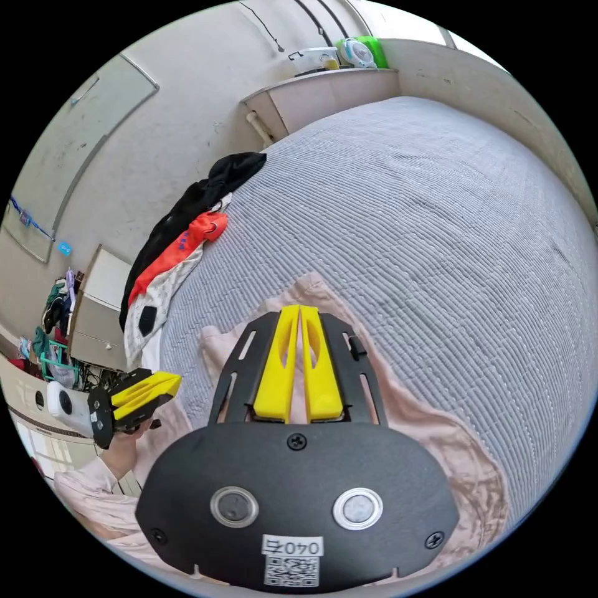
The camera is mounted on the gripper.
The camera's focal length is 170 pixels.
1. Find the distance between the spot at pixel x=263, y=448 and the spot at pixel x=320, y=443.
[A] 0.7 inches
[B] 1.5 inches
A
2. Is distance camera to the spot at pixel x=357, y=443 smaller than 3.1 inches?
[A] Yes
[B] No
A
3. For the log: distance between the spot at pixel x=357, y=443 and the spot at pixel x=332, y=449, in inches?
0.3 inches
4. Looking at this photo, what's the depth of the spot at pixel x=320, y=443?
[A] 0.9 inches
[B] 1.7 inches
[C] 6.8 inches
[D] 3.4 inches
B
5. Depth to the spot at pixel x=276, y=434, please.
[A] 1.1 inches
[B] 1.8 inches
B
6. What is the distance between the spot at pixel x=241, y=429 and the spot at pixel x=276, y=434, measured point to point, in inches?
0.5 inches
